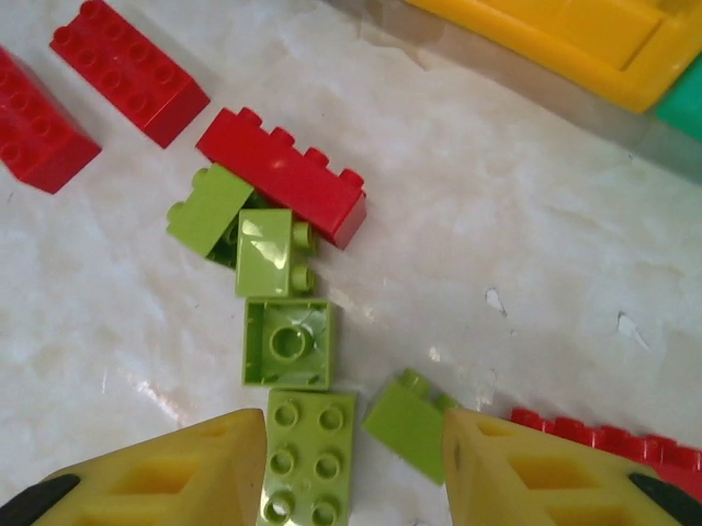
How should the TCP move vertically in its camera image, up or down, to point straight at the longer red brick? Use a full sentence.
Answer:
In the wrist camera frame, the gripper points at the longer red brick by going up.
Which way is the red legos from the fingertips, left or right, and how far? Round it. Use a full sentence.
Answer:
The lateral offset of the red legos from the gripper fingertips is 9 centimetres left.
In the photo, does the longer red brick appear to the left of the hand? (yes/no)
Answer:
yes
